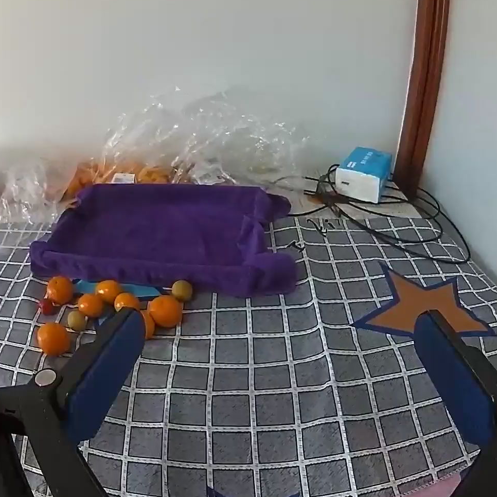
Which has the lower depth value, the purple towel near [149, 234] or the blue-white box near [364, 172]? purple towel
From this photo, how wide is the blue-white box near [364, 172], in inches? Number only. 3.8
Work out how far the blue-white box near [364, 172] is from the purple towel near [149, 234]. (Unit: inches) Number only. 15.6
